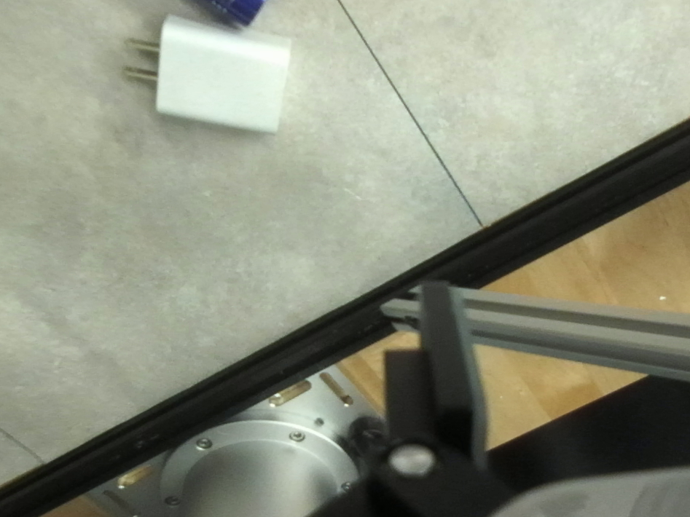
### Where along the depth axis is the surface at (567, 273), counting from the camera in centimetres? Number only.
41.8

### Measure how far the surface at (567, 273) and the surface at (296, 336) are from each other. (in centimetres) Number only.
15.2

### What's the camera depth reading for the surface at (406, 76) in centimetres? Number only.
36.0

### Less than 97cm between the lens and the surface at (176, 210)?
yes

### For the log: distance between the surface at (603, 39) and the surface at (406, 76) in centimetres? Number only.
9.0

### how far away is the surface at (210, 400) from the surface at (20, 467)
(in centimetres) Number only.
13.3

